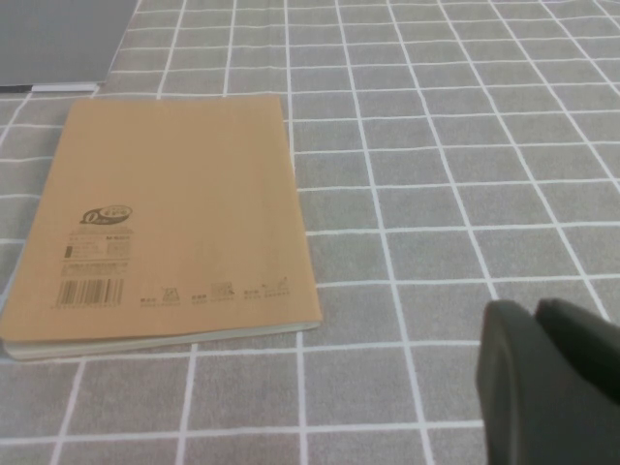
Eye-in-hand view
For this image, determine the depth of the surface at (375,281). Measure in inches.
Somewhere near 12.1 inches.
What's the camera's distance to the surface at (97,342) in inches?
11.0 inches, roughly.
Quick sanity check: the surface at (378,441) more than 5.2 inches out from the camera? Write 1 for yes and 0 for no.
1
I need the actual distance from the surface at (378,441) to the surface at (209,289), not the on-screen one. Measure in inches.
About 4.5 inches apart.
What depth would a depth sensor at the camera report for the surface at (209,289) in inches?
Maybe 11.8 inches.
Tell me how far into the scene the surface at (309,333) sits, measured from the camera. Measure in inches.
Depth: 11.2 inches.
Please report the distance between the lens and the surface at (259,103). Measure in inches.
17.0 inches, roughly.
